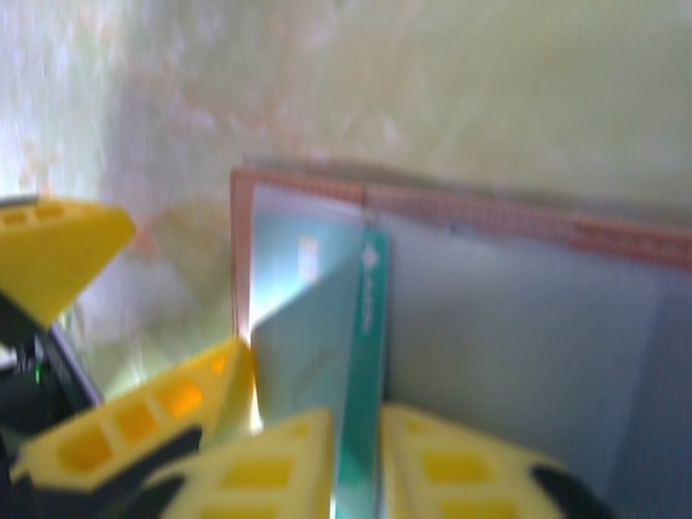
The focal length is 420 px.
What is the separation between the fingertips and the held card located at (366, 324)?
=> 2.2 centimetres
